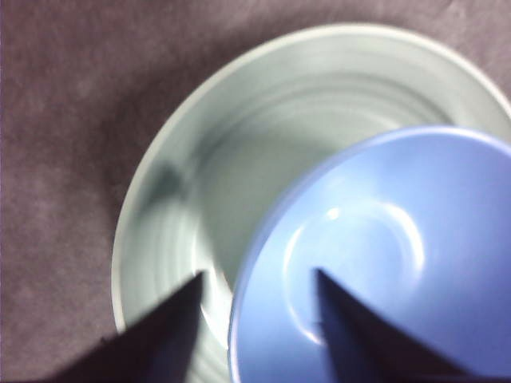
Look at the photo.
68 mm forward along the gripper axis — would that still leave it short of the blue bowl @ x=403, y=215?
no

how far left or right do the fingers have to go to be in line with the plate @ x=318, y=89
right 25 mm

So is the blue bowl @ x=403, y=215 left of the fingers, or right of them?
right

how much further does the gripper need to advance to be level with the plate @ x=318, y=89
roughly 65 mm

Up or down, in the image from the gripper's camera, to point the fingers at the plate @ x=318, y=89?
up

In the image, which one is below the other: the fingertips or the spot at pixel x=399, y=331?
the spot at pixel x=399, y=331

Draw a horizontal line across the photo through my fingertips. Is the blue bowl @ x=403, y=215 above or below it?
above

